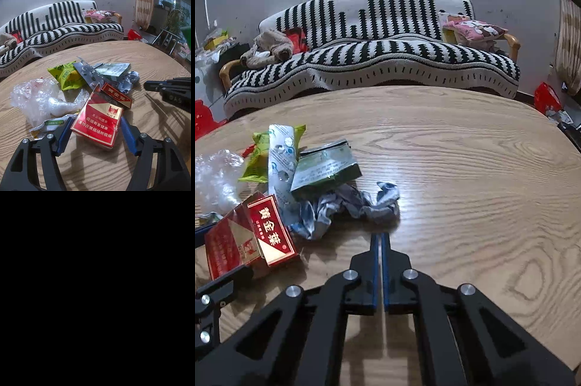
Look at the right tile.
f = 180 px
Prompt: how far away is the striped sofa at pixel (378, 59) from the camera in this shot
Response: 60.9 cm

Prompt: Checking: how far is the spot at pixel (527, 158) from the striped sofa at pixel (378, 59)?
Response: 68.8 cm

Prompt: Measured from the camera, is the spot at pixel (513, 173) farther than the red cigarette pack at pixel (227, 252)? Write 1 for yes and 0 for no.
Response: 1

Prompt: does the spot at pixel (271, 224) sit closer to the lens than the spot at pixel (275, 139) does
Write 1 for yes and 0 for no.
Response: 1

